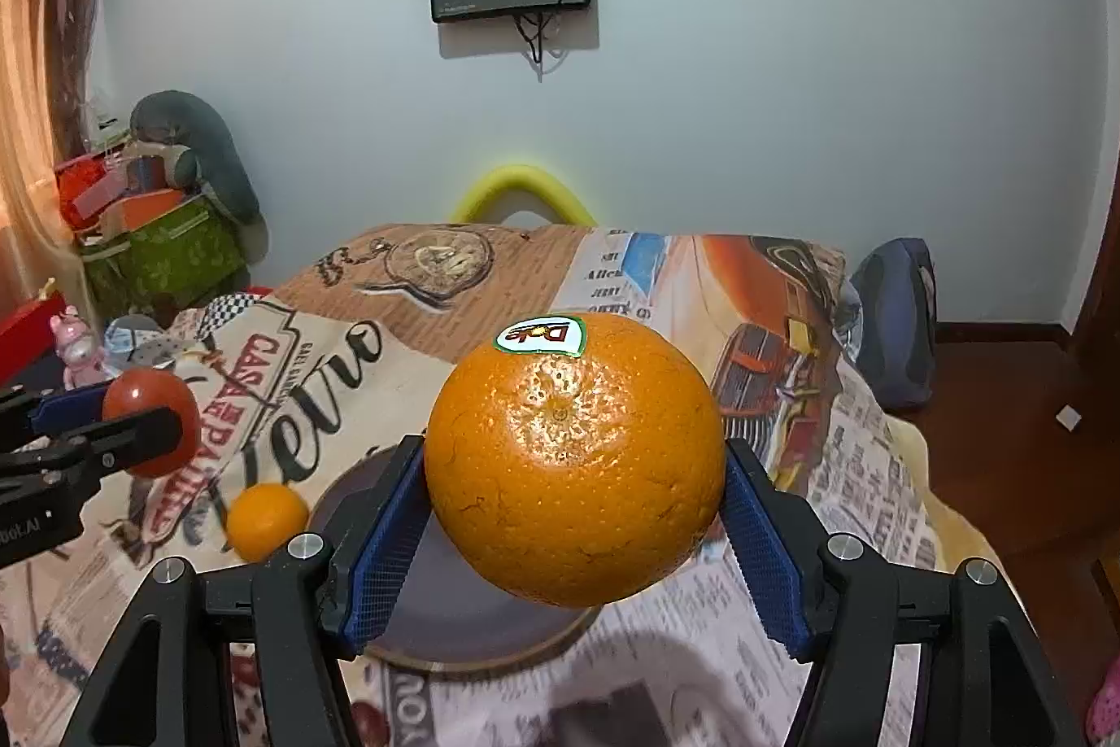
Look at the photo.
open gripper how much for the orange at (574,475) (millimetres)?
=> 60 mm.
The orange at (574,475) from the sticker at (546,332), distance (millimetres)?
=> 31 mm.
